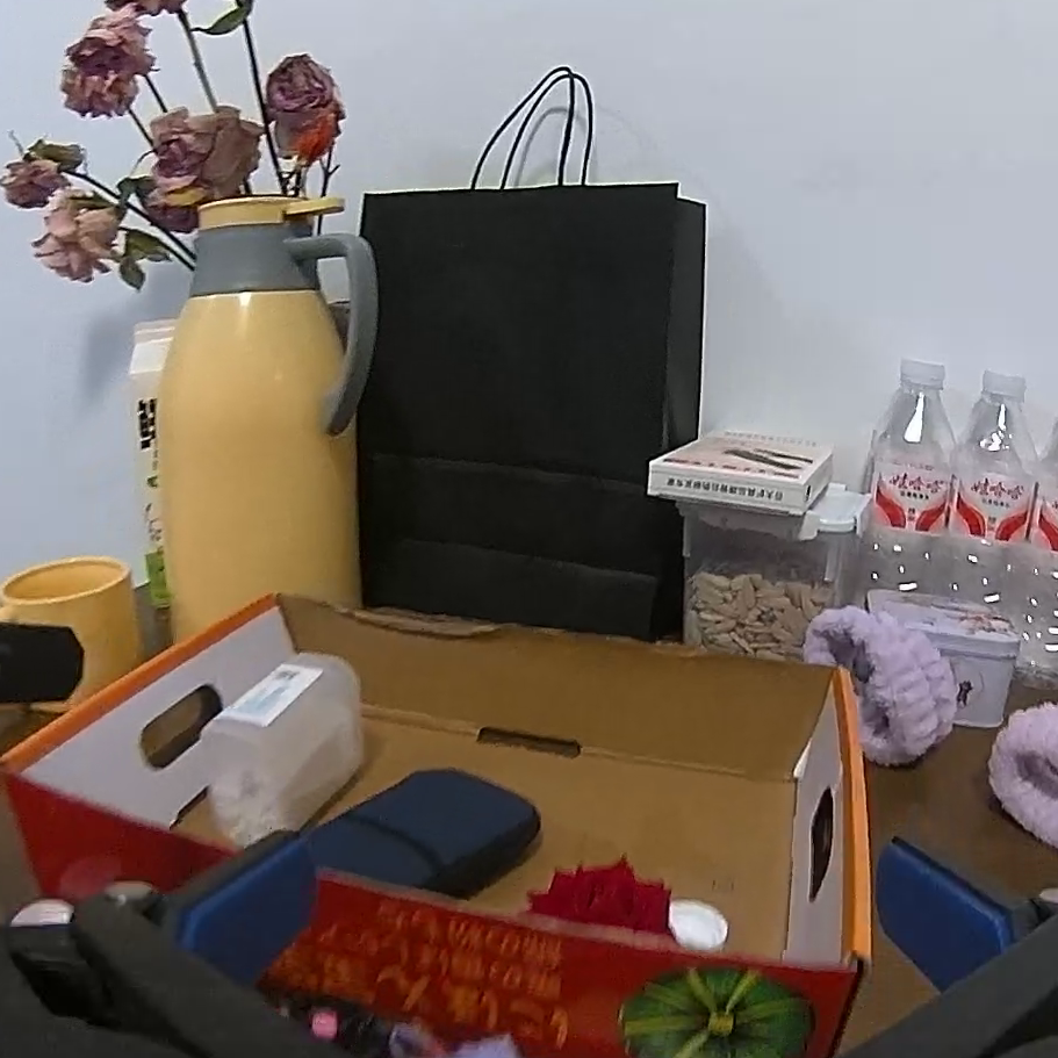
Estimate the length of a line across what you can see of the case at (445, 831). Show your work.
Real span ≈ 8.3 cm
Edges: (344, 813), (531, 848)
Span in the image = √((531 - 344)² + (848 - 813)²) = 190 px
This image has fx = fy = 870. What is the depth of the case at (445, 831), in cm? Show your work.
Depth = focal length · real span / span in the image = 870 · 8.3 / 190 = 38.0 cm
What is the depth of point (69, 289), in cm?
80.5
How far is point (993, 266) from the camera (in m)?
0.549
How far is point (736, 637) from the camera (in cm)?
57.2
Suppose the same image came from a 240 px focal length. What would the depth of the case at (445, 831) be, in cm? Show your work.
Depth = focal length · real span / span in the image = 240 · 8.3 / 190 = 10.5 cm
